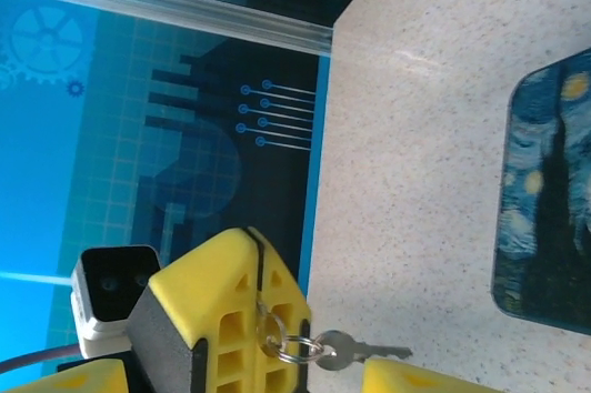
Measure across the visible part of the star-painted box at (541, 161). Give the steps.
Real size ≈ 12.7 cm
Edges: (541, 69), (541, 322)
Size in pixels = 322 − 69 = 253 px
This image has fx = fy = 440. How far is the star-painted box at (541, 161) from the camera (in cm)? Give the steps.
Distance from the camera = focal length × real size / size in pixels = 440 × 12.7 / 253 = 22.1 cm
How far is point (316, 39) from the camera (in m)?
0.808
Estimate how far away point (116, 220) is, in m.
0.737
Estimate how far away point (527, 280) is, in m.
0.213
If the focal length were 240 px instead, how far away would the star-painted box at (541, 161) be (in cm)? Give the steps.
Distance from the camera = focal length × real size / size in pixels = 240 × 12.7 / 253 = 12.0 cm
